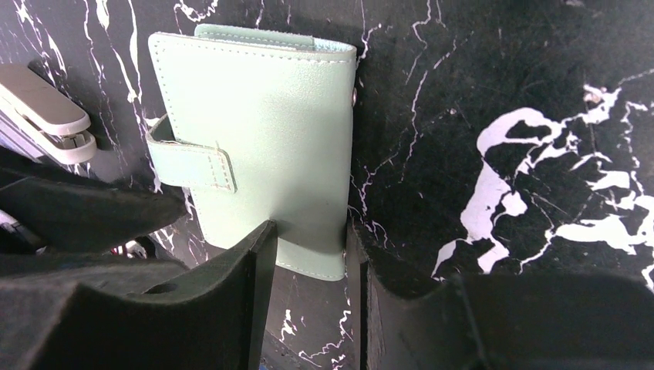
Determine whether the gripper is lined up with the card holder seen at <251, 140> to a tolerance of 3 cm. no
What is the remaining forward travel for the fingers to reach the card holder seen at <251, 140> in centimetres? ~1.3 cm
